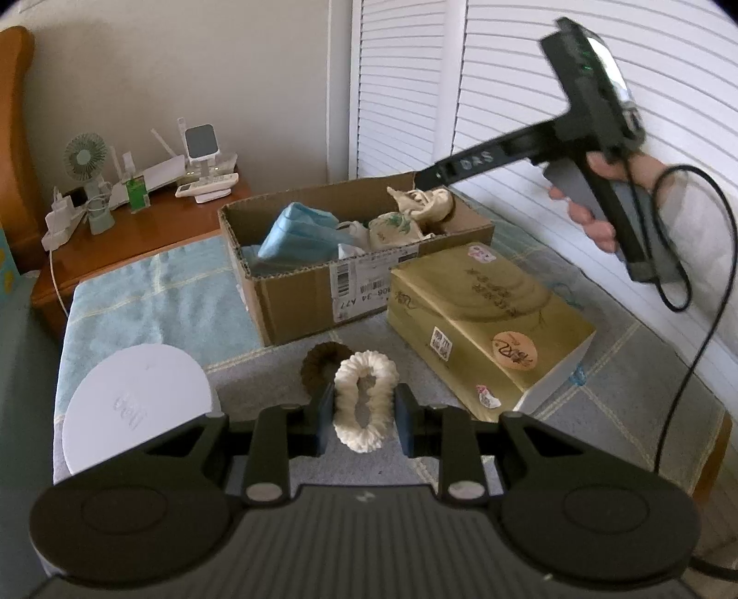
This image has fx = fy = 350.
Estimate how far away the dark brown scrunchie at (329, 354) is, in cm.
25.6
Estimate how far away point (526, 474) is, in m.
0.06
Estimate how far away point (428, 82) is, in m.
0.54
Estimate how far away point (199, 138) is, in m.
0.58
